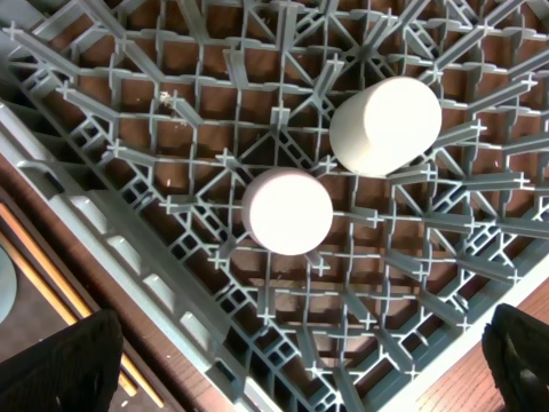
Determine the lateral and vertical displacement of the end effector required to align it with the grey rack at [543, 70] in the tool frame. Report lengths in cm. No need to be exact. right: 24 centimetres, then up: 4 centimetres
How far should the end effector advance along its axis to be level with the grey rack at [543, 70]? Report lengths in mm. 310 millimetres
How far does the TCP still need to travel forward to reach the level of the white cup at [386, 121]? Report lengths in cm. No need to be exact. 19 centimetres
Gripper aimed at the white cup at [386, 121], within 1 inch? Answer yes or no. no
